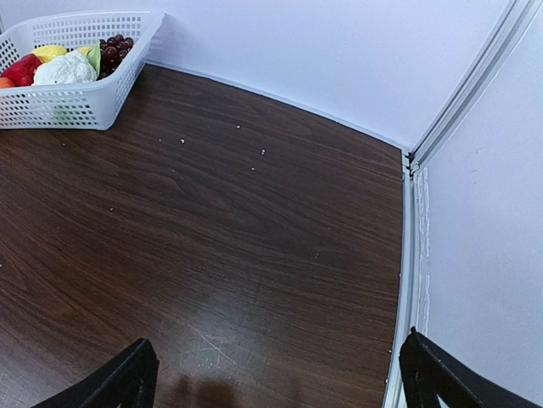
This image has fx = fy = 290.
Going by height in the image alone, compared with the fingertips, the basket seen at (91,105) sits higher.
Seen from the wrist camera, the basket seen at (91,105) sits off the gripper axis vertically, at 8 cm up.
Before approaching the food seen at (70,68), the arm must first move 30 cm left and 14 cm up.
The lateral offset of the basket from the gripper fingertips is 24 cm left.
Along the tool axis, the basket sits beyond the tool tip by 26 cm.
